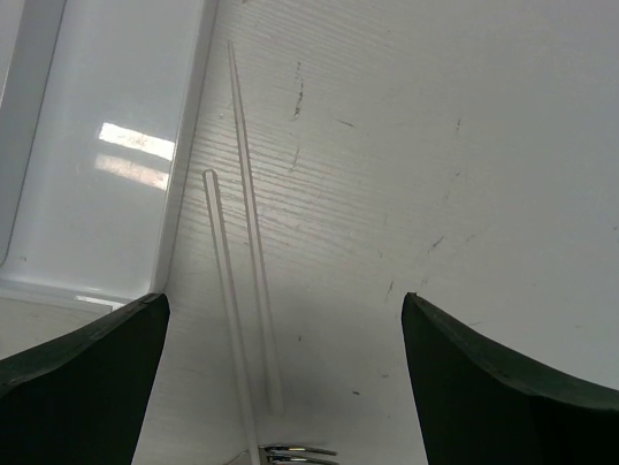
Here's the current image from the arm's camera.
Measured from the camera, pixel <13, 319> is 26.0 cm away.
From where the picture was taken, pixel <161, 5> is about 27.3 cm away.
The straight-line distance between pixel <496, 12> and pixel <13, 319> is 36.1 cm.
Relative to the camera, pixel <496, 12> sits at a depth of 30.5 cm.
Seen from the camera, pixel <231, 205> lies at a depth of 27.9 cm.
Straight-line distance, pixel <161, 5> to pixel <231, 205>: 12.6 cm.
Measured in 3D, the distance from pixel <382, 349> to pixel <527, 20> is 23.9 cm.
